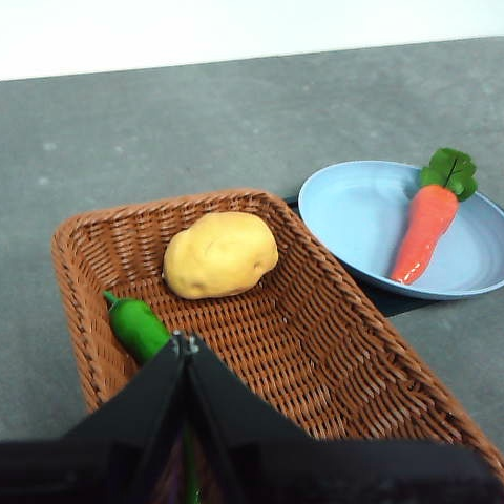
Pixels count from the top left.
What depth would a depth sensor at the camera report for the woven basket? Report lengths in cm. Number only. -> 35.4
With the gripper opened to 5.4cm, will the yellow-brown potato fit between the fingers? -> no
